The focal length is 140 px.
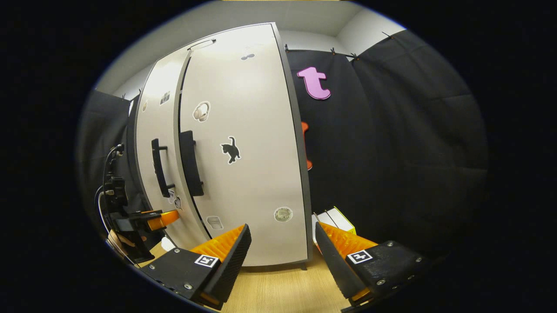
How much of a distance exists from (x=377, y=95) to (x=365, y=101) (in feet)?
0.35

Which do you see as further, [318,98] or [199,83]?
[318,98]

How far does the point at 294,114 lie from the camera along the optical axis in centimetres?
29.2

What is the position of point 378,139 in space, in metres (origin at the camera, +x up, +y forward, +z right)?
(0.145, 0.709, 0.627)

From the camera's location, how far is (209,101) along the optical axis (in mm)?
237

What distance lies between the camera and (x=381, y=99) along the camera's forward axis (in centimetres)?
63.3

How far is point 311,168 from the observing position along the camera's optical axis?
0.74 metres

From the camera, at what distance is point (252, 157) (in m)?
0.27

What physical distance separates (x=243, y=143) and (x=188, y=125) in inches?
4.96

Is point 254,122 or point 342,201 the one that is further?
point 342,201

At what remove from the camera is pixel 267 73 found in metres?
0.27

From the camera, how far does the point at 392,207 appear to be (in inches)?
25.65

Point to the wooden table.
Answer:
[278, 287]

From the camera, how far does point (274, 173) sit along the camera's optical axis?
288mm

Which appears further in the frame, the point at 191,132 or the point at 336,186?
the point at 336,186

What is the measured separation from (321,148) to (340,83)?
545 mm

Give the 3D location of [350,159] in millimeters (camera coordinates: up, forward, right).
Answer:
(4, 737, 414)

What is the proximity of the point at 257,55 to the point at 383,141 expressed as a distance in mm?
837
